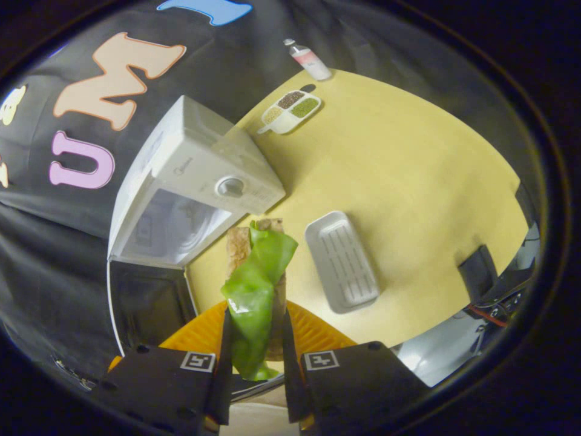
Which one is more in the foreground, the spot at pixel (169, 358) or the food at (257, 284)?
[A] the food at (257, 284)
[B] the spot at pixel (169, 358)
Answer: [B]
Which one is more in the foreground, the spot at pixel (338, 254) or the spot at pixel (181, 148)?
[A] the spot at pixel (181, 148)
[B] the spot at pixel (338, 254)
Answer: [A]
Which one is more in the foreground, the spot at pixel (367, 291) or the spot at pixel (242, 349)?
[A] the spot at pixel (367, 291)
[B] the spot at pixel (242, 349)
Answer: [B]
